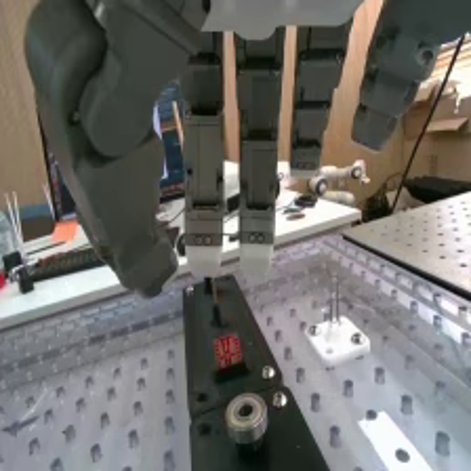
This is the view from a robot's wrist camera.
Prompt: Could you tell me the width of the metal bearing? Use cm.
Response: 2

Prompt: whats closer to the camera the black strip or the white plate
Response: black strip

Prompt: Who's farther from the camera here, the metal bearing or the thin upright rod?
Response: thin upright rod

